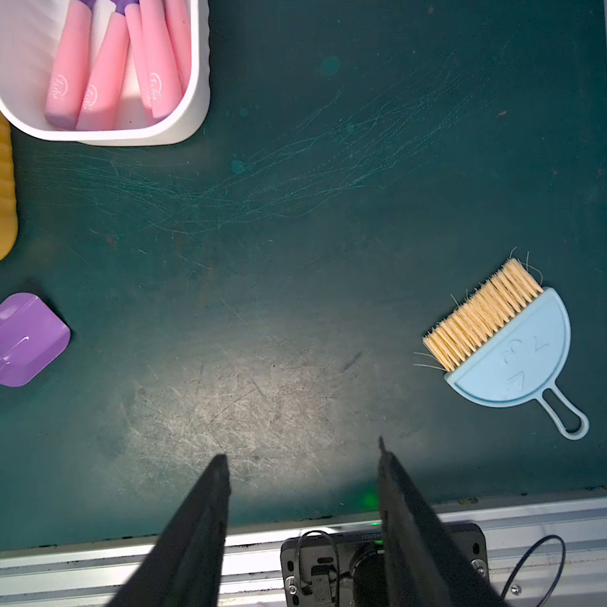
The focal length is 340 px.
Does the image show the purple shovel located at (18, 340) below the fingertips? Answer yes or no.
No.

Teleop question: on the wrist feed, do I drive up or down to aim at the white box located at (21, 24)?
Head up to aim at the white box located at (21, 24).

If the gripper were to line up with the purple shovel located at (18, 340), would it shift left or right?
That's left.

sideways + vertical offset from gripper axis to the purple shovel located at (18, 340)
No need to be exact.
In the tool frame, pointing the fingers straight at the purple shovel located at (18, 340) calls for a shift of 0.27 m to the left and 0.10 m down.

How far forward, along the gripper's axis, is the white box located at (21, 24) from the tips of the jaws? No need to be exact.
0.27 m along the approach axis.

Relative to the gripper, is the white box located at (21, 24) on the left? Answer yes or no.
yes

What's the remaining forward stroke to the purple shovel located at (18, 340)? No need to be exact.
Something like 0.20 m.

